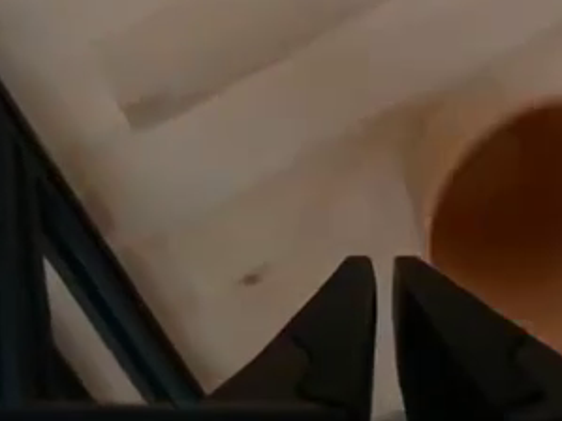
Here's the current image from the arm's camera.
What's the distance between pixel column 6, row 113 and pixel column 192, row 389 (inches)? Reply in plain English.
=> The distance separating pixel column 6, row 113 and pixel column 192, row 389 is roughly 7.0 inches.
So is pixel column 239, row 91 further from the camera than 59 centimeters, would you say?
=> No.
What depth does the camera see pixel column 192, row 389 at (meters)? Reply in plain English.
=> The range from the camera to pixel column 192, row 389 is 0.353 meters.
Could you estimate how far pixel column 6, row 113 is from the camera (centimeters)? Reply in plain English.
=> The camera is separated from pixel column 6, row 113 by 30.5 centimeters.
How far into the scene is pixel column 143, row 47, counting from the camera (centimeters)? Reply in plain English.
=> The depth of pixel column 143, row 47 is 30.1 centimeters.
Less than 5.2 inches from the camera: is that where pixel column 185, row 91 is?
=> No.
